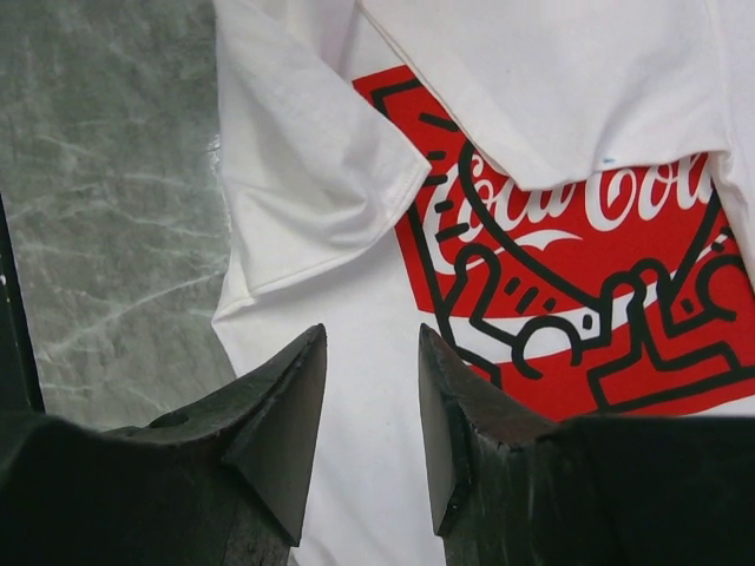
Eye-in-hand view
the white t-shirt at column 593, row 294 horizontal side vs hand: right
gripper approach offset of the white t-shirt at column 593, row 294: 9.5 cm
